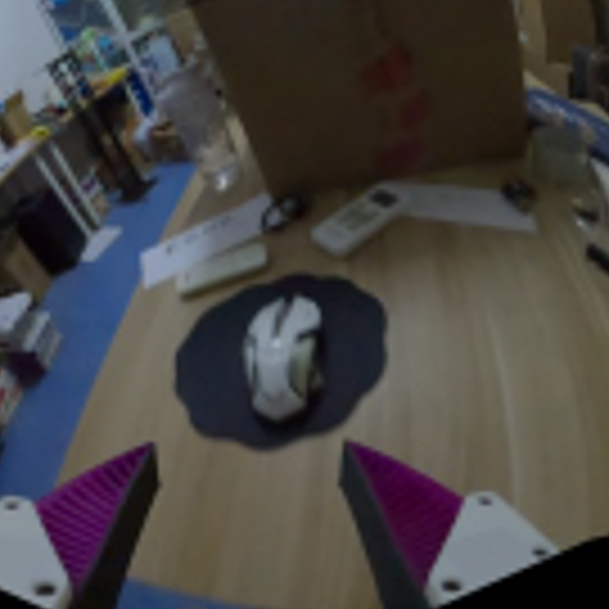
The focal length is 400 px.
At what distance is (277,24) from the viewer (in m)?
0.372

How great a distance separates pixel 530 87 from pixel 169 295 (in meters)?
0.814

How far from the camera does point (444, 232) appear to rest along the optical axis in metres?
0.441

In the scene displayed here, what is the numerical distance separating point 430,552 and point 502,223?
435mm

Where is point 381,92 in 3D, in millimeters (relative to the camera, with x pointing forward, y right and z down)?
(440, 106, -263)

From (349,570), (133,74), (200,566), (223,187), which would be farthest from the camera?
(133,74)

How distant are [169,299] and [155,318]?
3.1 centimetres

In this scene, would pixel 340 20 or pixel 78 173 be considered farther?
pixel 78 173

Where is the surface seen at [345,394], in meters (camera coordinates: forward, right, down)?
(0.337, 0.037, 0.078)

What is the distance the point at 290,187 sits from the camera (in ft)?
1.786

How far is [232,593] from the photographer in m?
0.234

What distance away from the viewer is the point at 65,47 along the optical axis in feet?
7.862

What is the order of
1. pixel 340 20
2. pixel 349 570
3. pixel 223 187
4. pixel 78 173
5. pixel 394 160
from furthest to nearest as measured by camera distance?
pixel 78 173 → pixel 223 187 → pixel 394 160 → pixel 340 20 → pixel 349 570

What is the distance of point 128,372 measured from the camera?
41.3 centimetres

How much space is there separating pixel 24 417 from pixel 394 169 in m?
1.650

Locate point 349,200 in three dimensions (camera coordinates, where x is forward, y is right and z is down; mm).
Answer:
(526, 65, -141)

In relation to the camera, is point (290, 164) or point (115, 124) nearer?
point (290, 164)

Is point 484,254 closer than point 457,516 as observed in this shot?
No

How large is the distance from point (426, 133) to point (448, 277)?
221mm

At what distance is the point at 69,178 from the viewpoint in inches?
78.10

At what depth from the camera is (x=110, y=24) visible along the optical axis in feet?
7.539

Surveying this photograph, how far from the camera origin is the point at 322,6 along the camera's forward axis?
14.05 inches

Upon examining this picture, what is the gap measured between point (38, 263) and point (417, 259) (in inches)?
83.35
